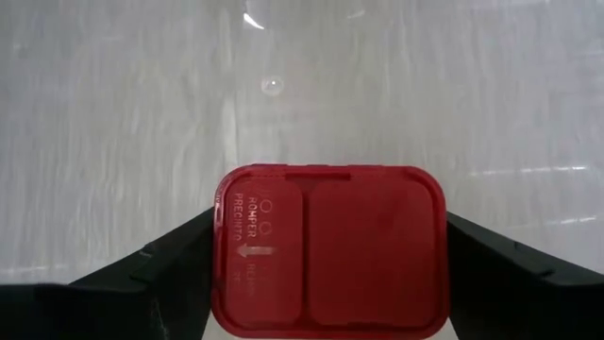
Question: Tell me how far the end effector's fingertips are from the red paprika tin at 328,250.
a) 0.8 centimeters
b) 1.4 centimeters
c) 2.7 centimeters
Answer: c

